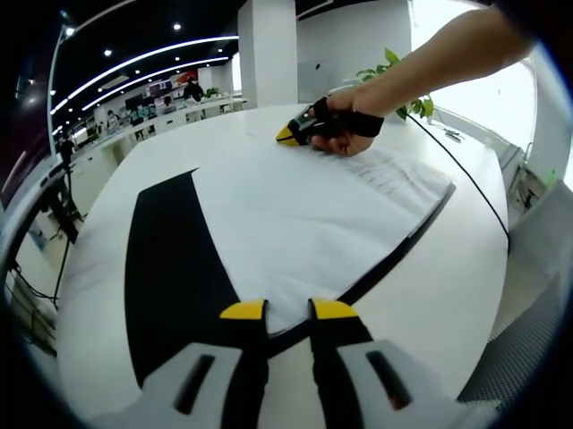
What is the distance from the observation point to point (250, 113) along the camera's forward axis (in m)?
0.79

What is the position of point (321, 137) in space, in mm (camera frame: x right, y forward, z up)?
(54, 288, 126)

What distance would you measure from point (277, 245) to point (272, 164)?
0.17 meters

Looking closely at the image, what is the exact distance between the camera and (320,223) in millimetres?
180

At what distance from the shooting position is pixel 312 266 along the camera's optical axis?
14.3 centimetres

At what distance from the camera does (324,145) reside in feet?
0.96

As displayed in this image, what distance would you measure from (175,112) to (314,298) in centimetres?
290.3

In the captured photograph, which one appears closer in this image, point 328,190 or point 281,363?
point 281,363

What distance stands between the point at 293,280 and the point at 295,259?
0.76 inches

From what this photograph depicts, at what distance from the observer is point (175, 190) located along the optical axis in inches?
10.03

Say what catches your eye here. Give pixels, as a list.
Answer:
- square white pillar (269, 46)

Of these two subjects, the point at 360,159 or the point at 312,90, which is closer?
the point at 360,159

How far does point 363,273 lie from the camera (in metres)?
0.14

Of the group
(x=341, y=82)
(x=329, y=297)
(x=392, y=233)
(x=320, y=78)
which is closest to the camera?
(x=329, y=297)

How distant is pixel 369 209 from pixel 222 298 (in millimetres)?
165

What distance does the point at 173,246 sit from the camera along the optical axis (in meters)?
0.17

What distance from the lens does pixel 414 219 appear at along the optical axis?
0.17m

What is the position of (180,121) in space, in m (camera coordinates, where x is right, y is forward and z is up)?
(-1.261, 1.734, 1.083)
